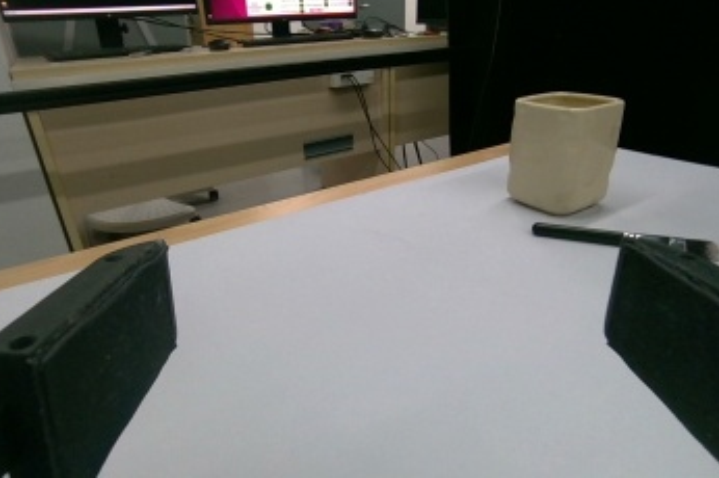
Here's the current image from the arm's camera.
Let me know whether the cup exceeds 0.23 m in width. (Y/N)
N

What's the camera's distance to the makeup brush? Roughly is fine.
0.40 m

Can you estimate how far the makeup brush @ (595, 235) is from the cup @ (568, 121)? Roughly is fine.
0.11 m

